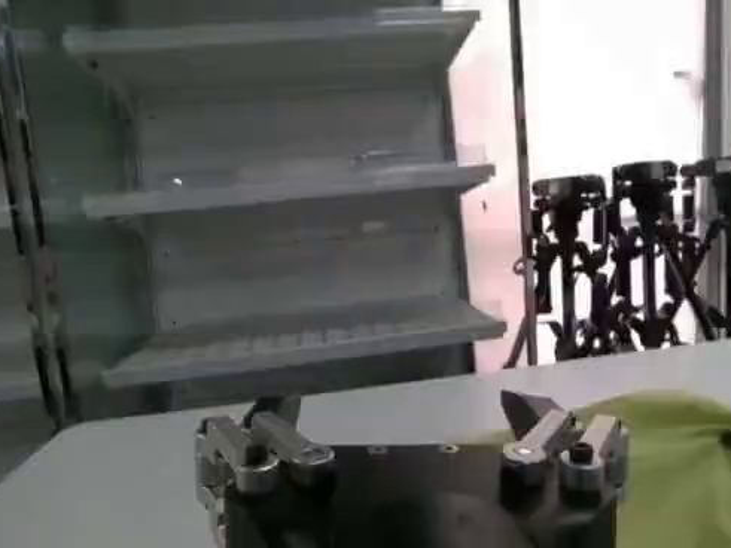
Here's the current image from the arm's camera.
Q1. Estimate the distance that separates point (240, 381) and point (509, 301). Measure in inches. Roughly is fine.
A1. 34 in

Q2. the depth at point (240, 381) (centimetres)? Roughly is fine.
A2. 141 cm

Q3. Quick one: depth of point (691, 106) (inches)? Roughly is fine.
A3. 71 in

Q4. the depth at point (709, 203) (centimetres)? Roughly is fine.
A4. 155 cm

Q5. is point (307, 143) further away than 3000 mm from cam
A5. Nope

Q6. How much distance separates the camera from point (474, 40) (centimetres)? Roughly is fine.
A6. 163 cm

